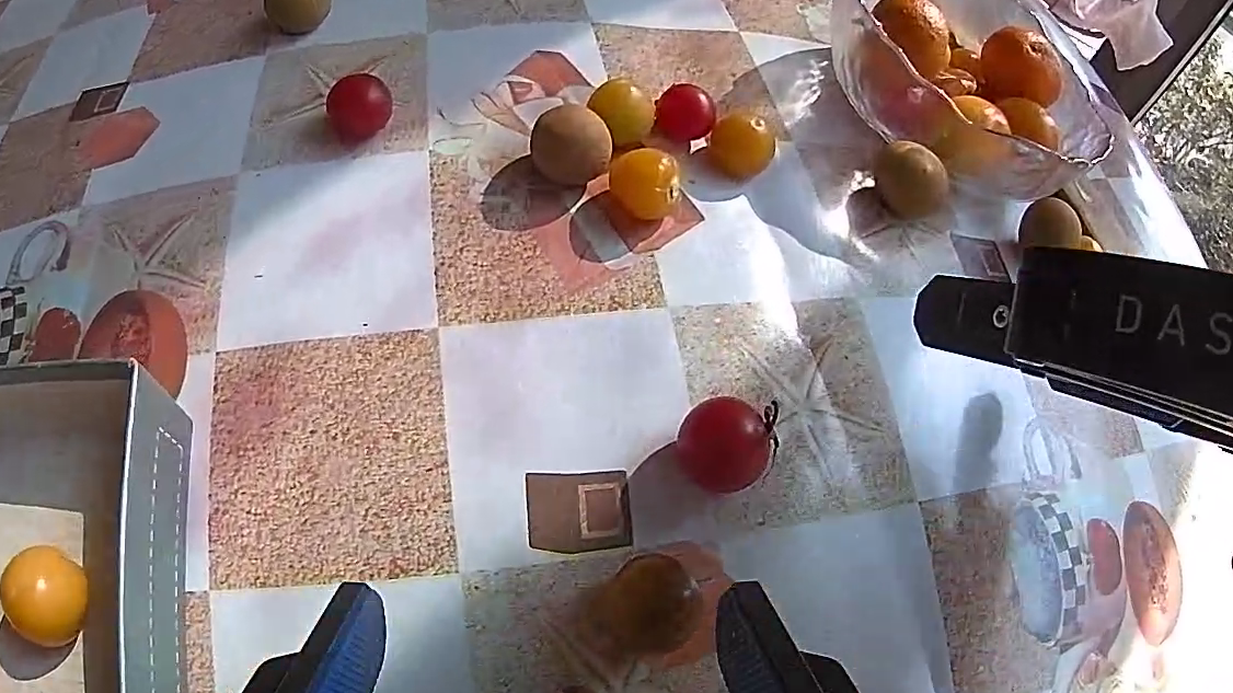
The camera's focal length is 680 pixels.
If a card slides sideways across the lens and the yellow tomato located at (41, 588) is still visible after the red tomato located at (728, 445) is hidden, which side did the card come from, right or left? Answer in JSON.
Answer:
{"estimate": "right"}
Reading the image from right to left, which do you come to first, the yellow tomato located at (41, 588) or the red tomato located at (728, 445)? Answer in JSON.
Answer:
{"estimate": "the red tomato"}
